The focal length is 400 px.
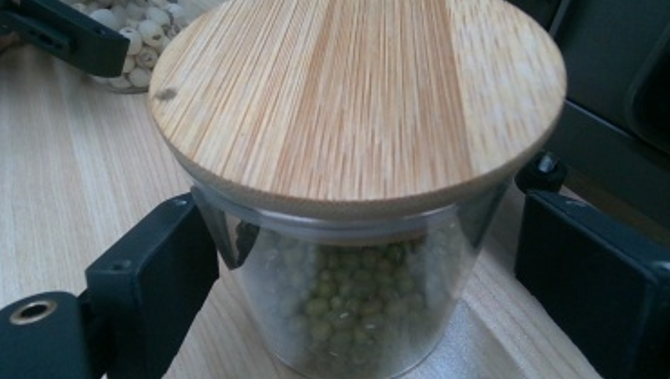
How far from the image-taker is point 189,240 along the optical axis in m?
0.08

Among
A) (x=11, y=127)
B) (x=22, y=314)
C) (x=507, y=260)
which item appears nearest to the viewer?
(x=22, y=314)

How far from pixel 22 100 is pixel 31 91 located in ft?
0.04

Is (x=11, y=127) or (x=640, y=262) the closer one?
(x=640, y=262)

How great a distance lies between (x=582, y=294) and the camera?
0.08 meters

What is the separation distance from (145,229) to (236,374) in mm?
82

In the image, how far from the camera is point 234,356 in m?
0.14

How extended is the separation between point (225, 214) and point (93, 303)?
26mm

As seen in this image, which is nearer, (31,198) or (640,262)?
(640,262)

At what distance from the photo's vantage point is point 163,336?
2.81 inches

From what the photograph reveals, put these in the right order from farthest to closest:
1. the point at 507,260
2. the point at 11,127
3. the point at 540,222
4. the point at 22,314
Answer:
1. the point at 11,127
2. the point at 507,260
3. the point at 540,222
4. the point at 22,314

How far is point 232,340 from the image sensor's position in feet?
0.47

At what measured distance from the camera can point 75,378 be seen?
47 millimetres

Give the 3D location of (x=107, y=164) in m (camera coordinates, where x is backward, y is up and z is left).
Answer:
(-0.212, 0.014, 0.123)

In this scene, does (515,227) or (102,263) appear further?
(515,227)

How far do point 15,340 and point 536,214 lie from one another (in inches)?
3.83

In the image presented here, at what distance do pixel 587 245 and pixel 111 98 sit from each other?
0.28m

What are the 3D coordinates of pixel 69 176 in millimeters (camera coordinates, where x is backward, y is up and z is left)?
(-205, 7, 139)

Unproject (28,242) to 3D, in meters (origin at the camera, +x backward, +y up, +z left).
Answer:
(-0.176, -0.024, 0.138)

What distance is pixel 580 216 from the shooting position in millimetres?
80

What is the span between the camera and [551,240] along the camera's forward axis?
8.5cm

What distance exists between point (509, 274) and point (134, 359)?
0.14 m

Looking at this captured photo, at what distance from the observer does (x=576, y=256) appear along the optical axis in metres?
0.08
